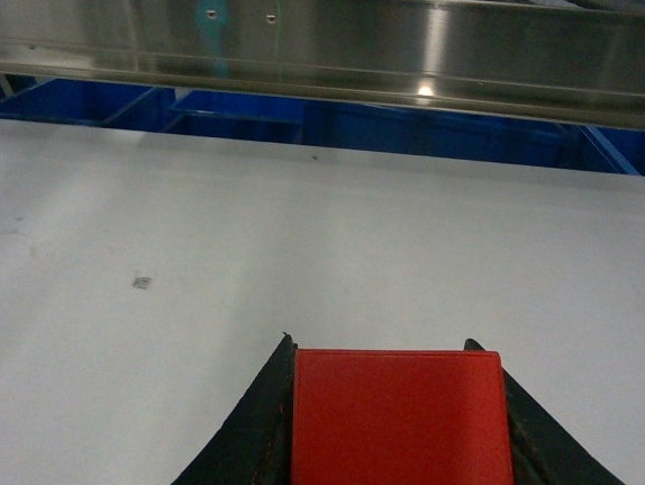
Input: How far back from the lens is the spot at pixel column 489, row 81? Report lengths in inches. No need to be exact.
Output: 17
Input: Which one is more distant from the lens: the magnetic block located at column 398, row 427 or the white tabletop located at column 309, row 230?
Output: white tabletop
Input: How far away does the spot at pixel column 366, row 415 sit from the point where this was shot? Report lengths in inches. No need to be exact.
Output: 3
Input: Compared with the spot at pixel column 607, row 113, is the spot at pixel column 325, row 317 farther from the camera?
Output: nope
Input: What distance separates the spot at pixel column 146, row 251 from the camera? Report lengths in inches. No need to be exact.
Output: 16
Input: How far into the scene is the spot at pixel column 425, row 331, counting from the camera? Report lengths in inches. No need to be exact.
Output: 14
